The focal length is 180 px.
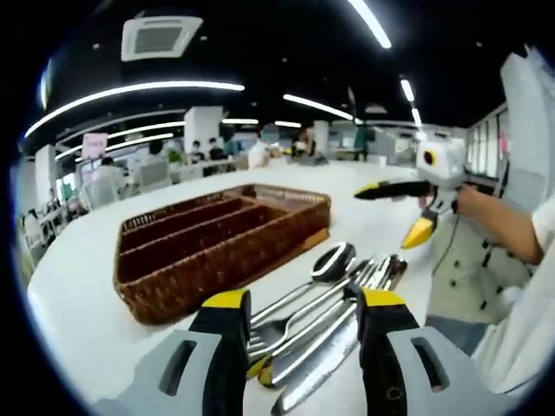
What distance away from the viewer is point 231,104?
3.62 m

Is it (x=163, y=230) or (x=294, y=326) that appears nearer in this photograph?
(x=294, y=326)

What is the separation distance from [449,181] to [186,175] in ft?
9.57

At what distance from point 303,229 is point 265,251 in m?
0.08

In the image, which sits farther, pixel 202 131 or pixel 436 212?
pixel 202 131

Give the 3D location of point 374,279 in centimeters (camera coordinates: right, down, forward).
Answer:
(9.2, 7.5, 18.8)

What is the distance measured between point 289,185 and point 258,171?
0.55 meters

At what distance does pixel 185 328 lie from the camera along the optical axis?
0.12 m

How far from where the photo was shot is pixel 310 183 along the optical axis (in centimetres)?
73.1

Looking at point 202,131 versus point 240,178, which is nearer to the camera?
point 240,178

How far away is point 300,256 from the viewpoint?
248 mm

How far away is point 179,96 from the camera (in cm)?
275.9

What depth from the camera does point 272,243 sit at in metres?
0.23

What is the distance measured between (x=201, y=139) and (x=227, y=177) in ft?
9.84

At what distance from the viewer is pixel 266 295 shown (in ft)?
0.59

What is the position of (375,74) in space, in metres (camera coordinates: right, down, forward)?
(1.607, -2.740, 2.607)

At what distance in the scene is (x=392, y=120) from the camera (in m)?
4.09

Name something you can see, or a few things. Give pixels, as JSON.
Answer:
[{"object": "wicker cutlery tray", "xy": [221, 238]}, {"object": "white table", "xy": [78, 295]}]
